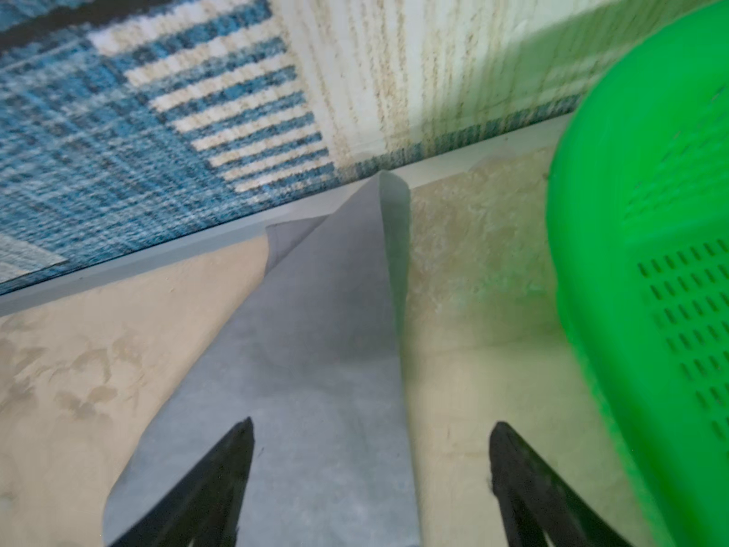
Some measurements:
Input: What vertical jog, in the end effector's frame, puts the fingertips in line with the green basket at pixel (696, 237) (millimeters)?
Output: The gripper's vertical error to the green basket at pixel (696, 237), expressed in its own frame, is 31 mm up.
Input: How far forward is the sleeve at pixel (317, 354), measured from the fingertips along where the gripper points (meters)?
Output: About 0.072 m, forward only.
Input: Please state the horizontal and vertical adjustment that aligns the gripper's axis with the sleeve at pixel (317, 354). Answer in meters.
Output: In the gripper's own frame, pointing the fingers straight at the sleeve at pixel (317, 354) calls for a shift of 0.028 m left and 0.029 m down.
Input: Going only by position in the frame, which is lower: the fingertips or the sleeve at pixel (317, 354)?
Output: The fingertips are lower in the frame.
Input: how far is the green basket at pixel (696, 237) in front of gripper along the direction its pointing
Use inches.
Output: 3.3 in along the approach axis.
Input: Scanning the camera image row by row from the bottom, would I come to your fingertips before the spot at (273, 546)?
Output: No.
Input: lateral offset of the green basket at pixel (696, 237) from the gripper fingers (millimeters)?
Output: For the green basket at pixel (696, 237): 167 mm right.
